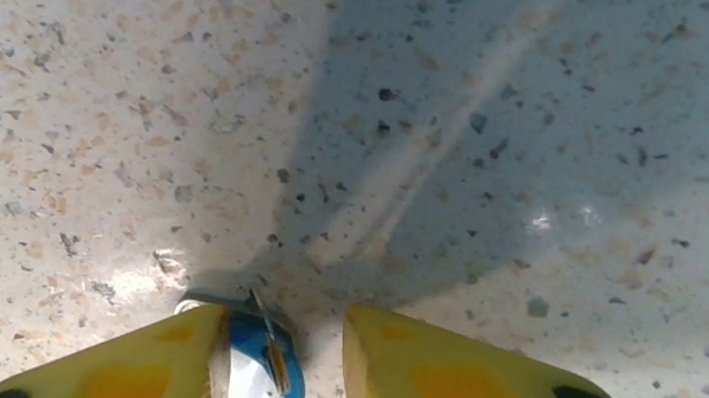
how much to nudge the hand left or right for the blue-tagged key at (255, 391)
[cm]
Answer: 0.6 cm left
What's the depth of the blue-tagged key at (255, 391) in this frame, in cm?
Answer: about 10.1 cm
